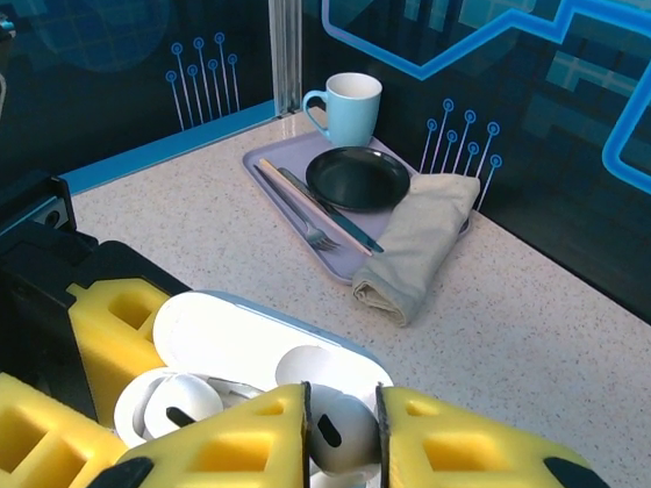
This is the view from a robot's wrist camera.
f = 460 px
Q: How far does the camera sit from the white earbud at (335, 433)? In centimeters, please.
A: From where the picture was taken, the white earbud at (335, 433) is about 8.5 cm away.
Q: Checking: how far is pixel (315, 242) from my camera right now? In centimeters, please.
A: Relative to the camera, pixel (315, 242) sits at a depth of 57.8 cm.
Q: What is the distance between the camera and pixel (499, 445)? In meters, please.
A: Along the camera's viewing axis, pixel (499, 445) is 0.065 m out.
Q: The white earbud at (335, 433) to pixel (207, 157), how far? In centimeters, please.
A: The white earbud at (335, 433) and pixel (207, 157) are 67.7 cm apart.
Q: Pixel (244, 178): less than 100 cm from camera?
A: yep
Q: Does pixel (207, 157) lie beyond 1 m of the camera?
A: nope
